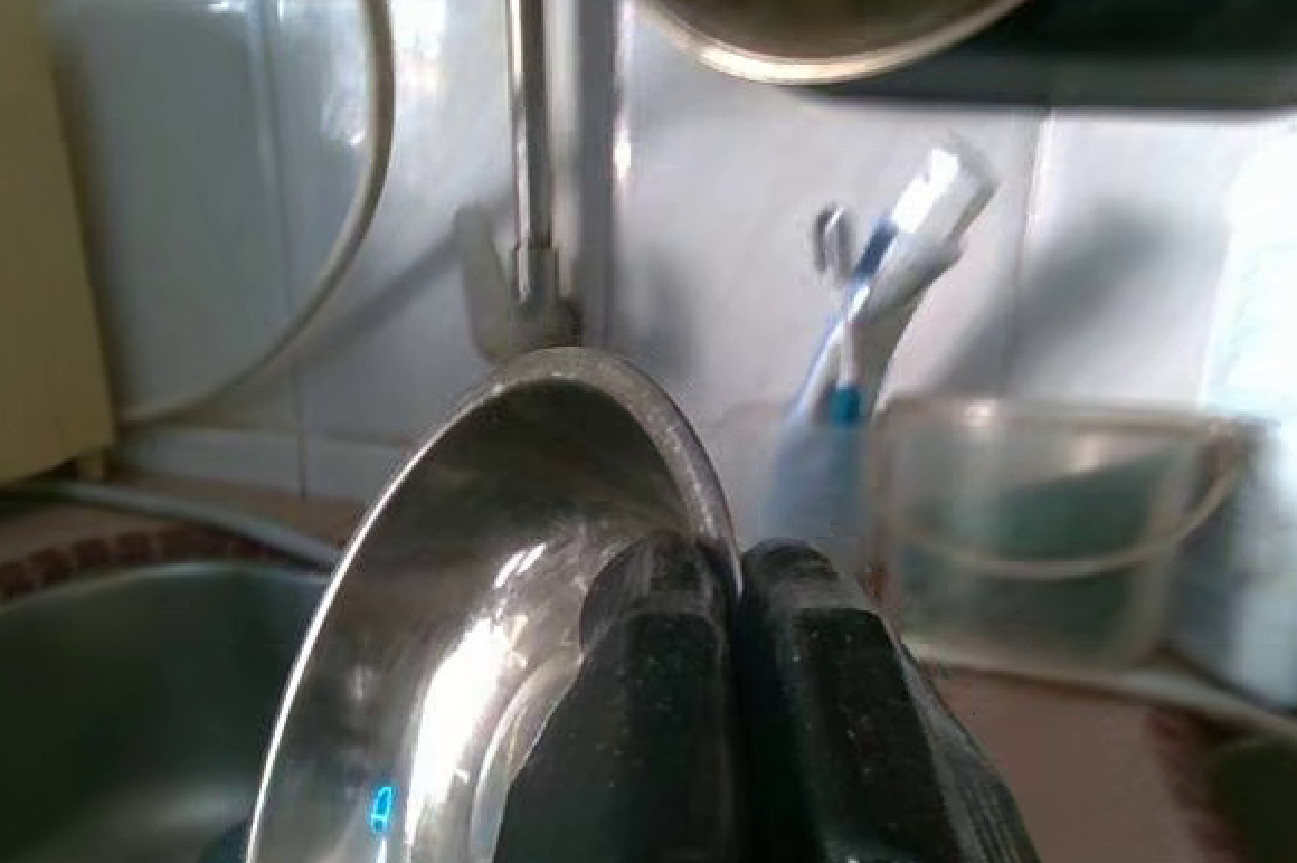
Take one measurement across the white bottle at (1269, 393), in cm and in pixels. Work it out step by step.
Physical size ≈ 20.7 cm
Edges: (1269, 146), (1269, 700)
Apparent size = 700 - 146 = 554 px
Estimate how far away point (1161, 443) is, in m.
0.30
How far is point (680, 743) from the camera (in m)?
0.06
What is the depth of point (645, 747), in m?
0.06
